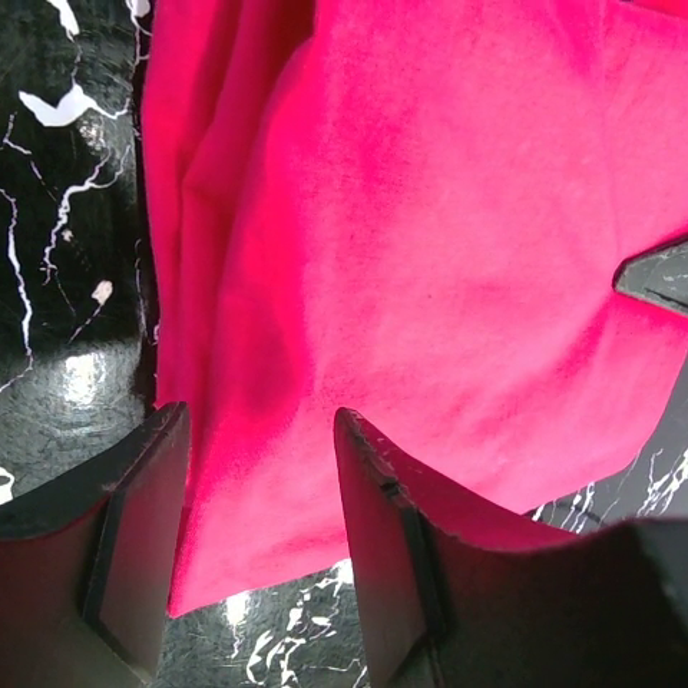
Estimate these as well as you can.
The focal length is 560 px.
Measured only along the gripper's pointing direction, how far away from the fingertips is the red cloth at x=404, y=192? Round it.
5 centimetres

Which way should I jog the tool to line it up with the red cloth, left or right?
right

